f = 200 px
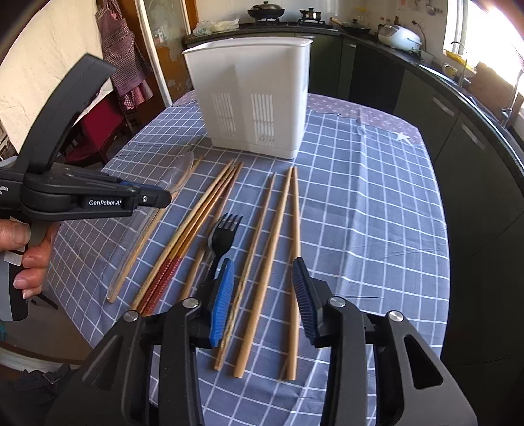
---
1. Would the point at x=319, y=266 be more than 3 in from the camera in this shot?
Yep.
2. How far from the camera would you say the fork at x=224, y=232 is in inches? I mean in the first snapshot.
8.1
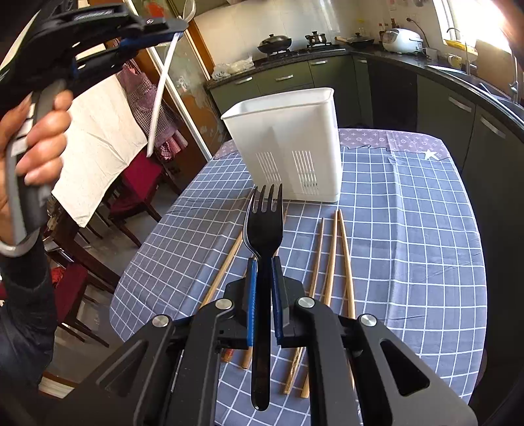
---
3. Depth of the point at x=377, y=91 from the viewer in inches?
41.3
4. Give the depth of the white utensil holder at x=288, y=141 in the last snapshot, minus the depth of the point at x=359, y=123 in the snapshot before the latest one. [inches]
-3.3
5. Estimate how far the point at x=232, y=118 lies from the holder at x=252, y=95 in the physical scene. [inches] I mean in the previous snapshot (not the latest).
1.9
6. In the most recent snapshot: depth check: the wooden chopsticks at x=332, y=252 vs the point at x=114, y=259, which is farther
point at x=114, y=259
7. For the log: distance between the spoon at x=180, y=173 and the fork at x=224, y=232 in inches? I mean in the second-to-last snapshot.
5.1
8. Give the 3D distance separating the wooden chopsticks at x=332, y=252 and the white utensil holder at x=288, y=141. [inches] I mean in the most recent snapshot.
5.8
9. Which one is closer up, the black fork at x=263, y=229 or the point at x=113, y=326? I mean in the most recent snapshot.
black fork at x=263, y=229
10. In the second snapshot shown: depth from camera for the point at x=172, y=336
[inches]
2.5
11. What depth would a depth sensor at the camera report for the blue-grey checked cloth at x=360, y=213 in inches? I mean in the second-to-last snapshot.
8.4
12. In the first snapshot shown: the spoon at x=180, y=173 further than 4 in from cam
Yep.
